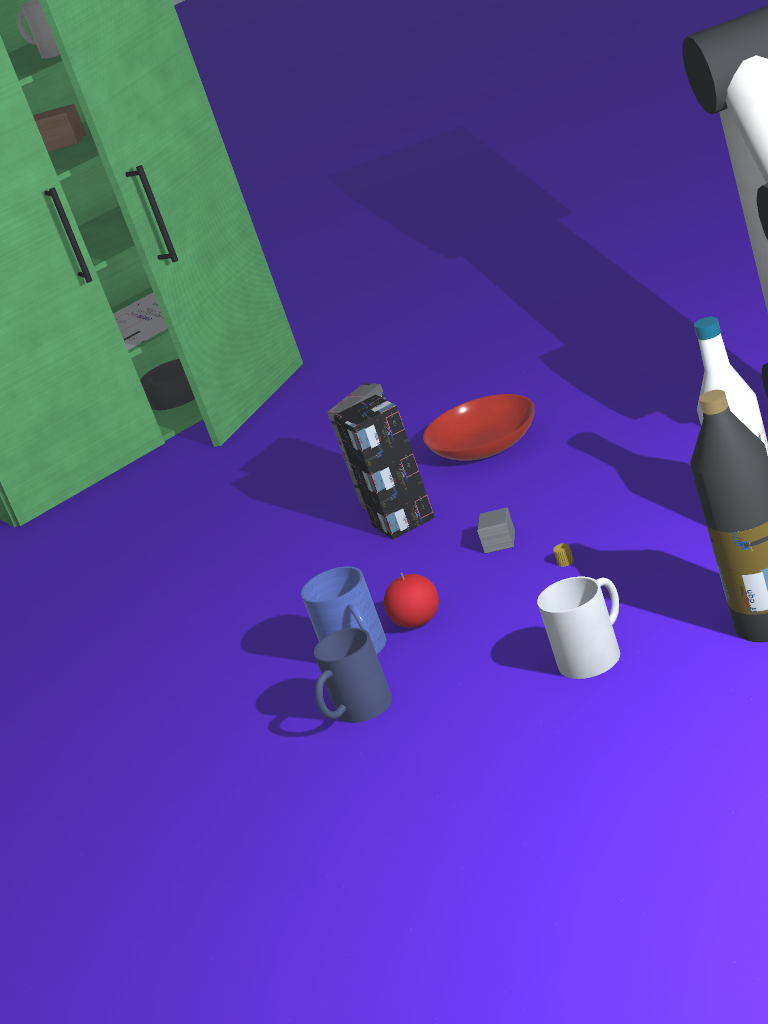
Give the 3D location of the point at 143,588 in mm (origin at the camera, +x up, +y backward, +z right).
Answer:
(-116, -2944, -366)

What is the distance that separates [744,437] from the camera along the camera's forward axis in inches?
86.67

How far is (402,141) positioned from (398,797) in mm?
2664

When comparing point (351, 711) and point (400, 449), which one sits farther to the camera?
point (400, 449)

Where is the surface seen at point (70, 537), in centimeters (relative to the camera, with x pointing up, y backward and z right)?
(-4.2, -319.5, -51.8)

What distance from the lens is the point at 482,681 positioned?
7.930ft

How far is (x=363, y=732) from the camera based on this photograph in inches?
94.45

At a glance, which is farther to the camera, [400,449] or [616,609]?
[400,449]

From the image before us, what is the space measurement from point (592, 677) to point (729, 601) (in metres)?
0.190

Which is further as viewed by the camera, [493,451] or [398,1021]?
[493,451]

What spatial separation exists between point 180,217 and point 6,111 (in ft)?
1.093

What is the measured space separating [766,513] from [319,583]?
0.641 metres

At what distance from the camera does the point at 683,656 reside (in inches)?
91.60

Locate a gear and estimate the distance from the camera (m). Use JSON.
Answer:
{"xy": [563, 554], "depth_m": 2.595}

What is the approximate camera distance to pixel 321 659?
2395 mm

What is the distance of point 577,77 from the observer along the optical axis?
4.638 meters

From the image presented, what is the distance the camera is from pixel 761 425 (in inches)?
96.66

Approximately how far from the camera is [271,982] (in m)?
2.031

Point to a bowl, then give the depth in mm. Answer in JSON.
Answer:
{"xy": [480, 427], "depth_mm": 3056}
